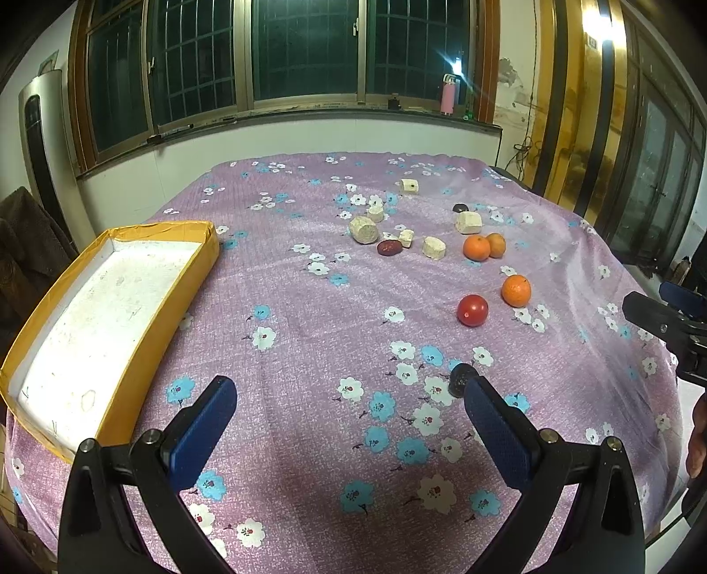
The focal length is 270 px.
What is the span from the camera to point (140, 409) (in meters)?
0.159

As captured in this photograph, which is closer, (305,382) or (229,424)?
(229,424)

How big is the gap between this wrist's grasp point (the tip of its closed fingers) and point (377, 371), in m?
0.082

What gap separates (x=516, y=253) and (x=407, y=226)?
169 millimetres

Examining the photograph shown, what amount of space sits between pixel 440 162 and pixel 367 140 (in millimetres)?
755

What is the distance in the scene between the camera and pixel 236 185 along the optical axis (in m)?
0.526

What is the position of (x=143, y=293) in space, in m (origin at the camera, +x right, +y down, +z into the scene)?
(-0.251, -0.005, 0.260)

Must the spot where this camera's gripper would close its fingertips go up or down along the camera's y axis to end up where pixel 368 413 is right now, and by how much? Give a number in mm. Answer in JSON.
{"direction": "down", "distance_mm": 46}

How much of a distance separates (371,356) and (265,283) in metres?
0.142

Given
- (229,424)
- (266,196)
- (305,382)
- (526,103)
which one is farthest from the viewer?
(526,103)

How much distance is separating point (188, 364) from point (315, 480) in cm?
14.5

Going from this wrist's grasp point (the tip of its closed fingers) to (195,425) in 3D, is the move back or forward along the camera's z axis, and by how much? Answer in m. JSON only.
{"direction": "back", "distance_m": 0.060}

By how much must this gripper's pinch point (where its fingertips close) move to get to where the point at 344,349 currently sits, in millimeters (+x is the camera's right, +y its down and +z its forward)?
(-5, 8, 91)

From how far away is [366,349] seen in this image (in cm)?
22.2

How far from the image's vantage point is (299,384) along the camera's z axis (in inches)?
7.73

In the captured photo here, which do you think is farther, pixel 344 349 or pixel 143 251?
pixel 143 251

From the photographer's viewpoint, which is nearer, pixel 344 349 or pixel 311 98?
pixel 344 349

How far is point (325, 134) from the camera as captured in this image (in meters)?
1.197

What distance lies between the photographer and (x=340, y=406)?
0.601 ft

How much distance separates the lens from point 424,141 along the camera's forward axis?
4.020 feet

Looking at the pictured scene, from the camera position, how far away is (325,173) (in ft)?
1.868

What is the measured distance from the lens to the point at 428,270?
11.93 inches

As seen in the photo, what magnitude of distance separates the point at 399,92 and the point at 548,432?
1689 millimetres

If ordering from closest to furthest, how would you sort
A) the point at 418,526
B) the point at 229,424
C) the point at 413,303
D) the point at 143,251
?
the point at 418,526 → the point at 229,424 → the point at 413,303 → the point at 143,251

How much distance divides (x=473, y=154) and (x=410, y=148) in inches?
14.74

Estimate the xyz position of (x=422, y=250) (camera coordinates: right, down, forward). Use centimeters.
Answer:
(9.0, -6.0, 33.1)

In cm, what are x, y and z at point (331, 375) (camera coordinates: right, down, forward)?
(-1.5, 5.9, 20.3)
